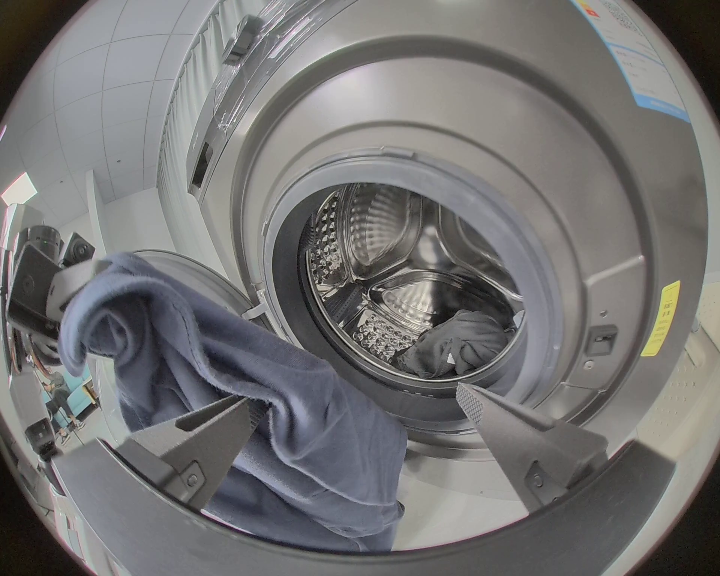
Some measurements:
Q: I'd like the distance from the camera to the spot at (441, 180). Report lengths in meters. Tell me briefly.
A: That's 0.092 meters.
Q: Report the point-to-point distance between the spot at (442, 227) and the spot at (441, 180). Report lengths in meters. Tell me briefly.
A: Somewhere around 0.293 meters.
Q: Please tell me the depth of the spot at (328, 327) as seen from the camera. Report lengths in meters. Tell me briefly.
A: About 0.340 meters.
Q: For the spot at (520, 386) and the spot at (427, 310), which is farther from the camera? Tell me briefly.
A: The more distant is the spot at (427, 310).
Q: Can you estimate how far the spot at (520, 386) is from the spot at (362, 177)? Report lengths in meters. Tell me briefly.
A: 0.193 meters
